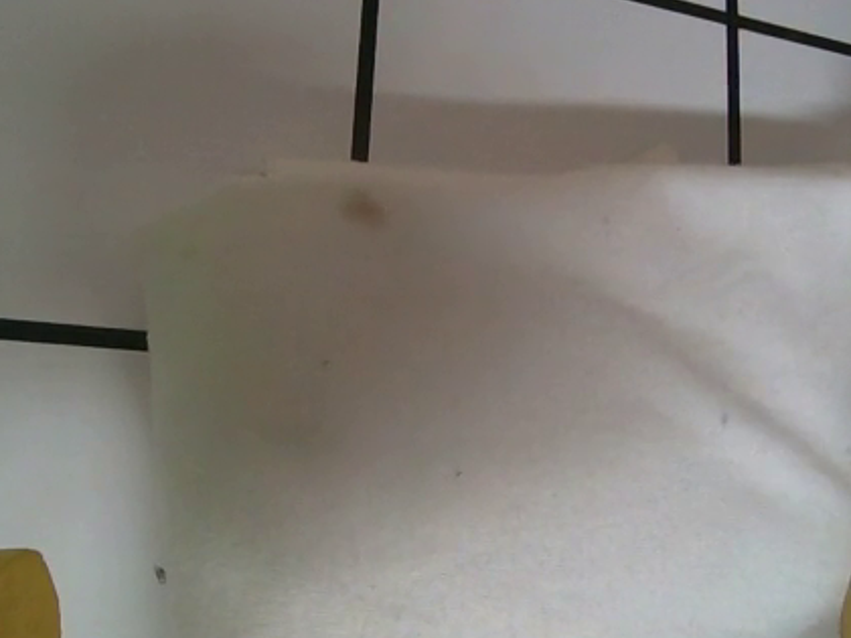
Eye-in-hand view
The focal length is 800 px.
1. Is the cream-white t-shirt at 564,479 within a radius of 15 cm around the gripper fingertips?
A) Yes B) No
A)
